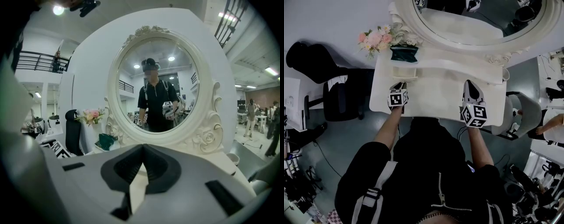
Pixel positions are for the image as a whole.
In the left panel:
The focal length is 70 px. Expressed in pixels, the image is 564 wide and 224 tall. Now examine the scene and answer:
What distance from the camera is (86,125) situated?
2.114ft

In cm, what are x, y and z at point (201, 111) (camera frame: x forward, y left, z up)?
(20.9, -24.1, 0.1)

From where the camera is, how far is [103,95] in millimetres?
438

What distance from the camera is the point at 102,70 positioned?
0.44 m

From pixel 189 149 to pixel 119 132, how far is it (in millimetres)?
389

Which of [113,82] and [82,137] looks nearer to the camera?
[113,82]

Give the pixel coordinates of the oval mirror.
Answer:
[157, 82]

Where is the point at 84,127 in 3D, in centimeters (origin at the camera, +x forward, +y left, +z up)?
(68.1, 73.4, -20.5)

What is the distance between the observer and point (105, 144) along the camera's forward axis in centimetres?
32.8

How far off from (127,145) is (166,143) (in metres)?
0.23

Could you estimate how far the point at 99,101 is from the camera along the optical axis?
465 mm

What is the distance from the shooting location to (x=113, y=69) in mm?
370

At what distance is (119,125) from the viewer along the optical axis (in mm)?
367

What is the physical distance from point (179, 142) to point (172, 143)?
3.1 cm

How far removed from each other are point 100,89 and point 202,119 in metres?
0.64

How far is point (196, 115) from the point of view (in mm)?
221

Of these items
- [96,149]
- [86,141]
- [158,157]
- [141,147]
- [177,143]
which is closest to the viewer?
[158,157]

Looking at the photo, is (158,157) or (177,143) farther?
(177,143)
